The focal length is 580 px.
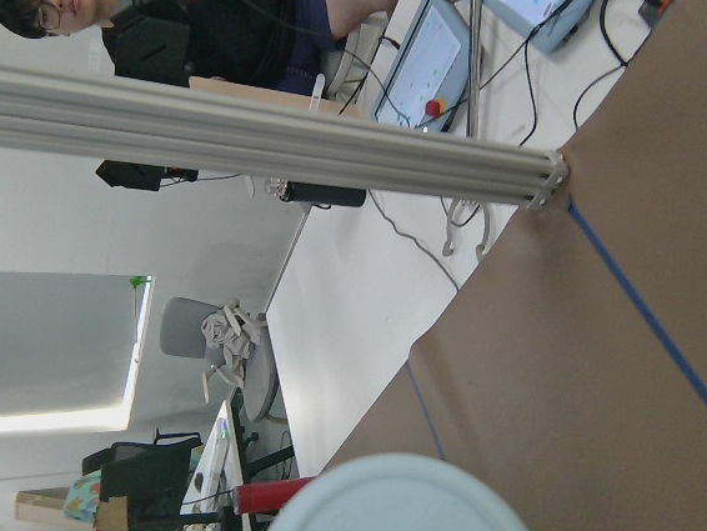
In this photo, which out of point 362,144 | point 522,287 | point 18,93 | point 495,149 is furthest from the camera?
point 522,287

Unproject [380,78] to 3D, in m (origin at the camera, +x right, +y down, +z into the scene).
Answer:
(0.058, -0.409, 1.264)

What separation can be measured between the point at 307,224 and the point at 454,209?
68.8 cm

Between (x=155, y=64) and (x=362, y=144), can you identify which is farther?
(x=155, y=64)

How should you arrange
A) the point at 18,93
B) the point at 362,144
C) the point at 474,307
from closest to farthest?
the point at 18,93, the point at 362,144, the point at 474,307

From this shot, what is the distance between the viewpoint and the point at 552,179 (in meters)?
0.654

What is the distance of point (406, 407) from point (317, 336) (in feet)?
2.026

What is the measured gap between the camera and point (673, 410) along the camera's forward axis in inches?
21.32

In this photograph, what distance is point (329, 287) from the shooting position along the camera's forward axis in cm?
148.7

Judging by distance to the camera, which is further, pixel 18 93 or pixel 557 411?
pixel 557 411

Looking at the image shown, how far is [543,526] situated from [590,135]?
0.452m

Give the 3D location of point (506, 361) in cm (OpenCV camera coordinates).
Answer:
(19.7, 12.4, 74.5)

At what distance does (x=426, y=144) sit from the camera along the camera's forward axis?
22.59 inches

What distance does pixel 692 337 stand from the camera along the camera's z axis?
528 mm

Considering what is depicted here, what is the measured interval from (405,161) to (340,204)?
2.470ft

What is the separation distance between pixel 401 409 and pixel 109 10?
1.239 m

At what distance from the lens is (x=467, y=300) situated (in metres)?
0.821

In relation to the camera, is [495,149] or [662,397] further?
[495,149]

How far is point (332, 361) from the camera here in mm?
1451

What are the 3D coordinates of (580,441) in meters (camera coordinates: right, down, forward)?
(0.249, 0.194, 0.635)

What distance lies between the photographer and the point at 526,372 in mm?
713

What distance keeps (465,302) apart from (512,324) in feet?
0.327

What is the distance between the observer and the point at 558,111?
814 millimetres
